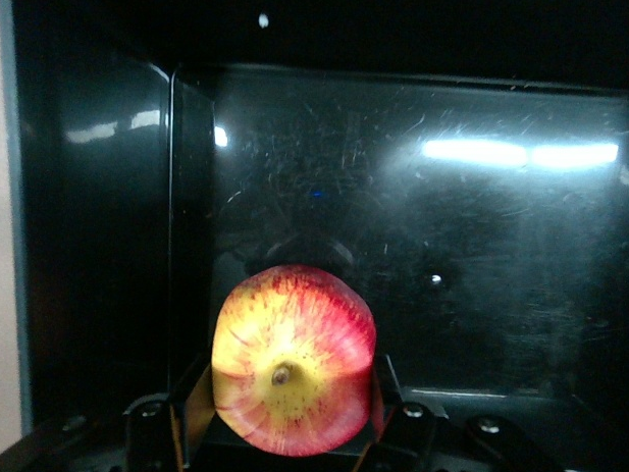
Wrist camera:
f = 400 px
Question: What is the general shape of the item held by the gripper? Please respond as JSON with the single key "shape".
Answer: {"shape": "round"}

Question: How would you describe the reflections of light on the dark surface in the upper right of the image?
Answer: Bright, elongated white reflections of overhead lighting appear on the glossy dark surface.

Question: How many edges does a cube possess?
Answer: Twelve edges

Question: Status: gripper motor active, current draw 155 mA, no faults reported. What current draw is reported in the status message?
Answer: The reported current draw is 155 mA.

Question: How far away from the viewer does the black box at x=100, y=245 sit? [cm]
Answer: 16.0

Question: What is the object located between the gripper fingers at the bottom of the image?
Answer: A red-and-yellow apple

Question: So how much further back is the spot at x=516, y=316 than the red-and-yellow apple at x=295, y=362, then? [cm]
Answer: 7.6

